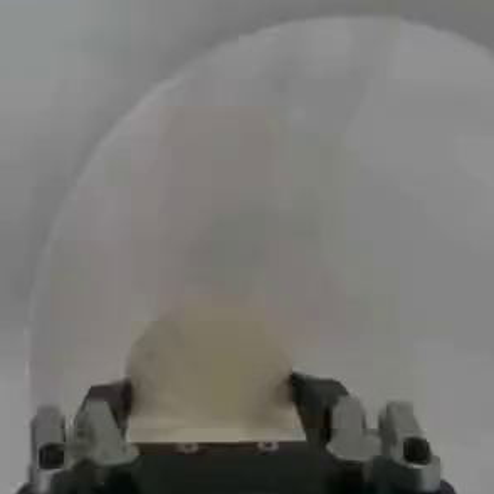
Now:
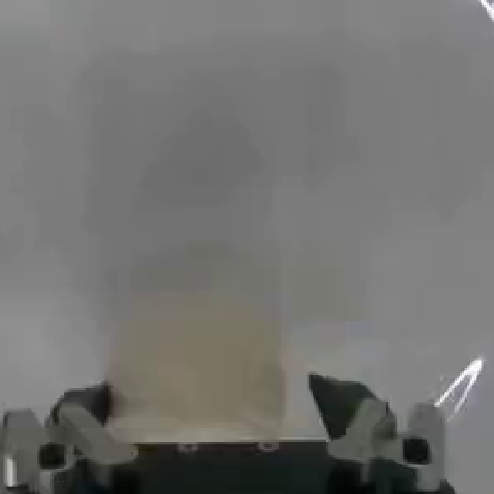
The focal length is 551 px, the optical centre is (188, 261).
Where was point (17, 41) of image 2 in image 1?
[247, 226]
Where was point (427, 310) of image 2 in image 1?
out of view
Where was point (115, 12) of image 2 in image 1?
[326, 215]
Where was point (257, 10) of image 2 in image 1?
[438, 228]
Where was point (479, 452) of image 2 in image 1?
out of view
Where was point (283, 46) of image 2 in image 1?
[452, 259]
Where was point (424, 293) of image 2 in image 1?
out of view
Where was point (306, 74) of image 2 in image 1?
[467, 284]
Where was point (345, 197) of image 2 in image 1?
[480, 389]
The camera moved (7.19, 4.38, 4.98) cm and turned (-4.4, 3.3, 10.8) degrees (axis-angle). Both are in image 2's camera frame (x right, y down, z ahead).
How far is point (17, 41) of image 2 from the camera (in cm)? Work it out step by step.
In image 1: (247, 226)
Lens distortion: small
Corrected for the turn = (247, 226) rotated by (4.4, -3.3, -10.8) degrees = (204, 176)
Parallax in x = 204 - 17 = 187 px
Pixels from centre = 204 - 188 = 16 px
Depth = (focal length * move right - pixels from centre * move ahead) / parallax = (551 * 7.19 - 16 * 4.98) / 187 = (3961.69 - 79.68) / 187 = 3882.01 / 187 = 20.8 cm
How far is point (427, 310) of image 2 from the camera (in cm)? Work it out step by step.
In image 1: out of view, so can't triangulate
Estimated depth ≈ 25.4 cm
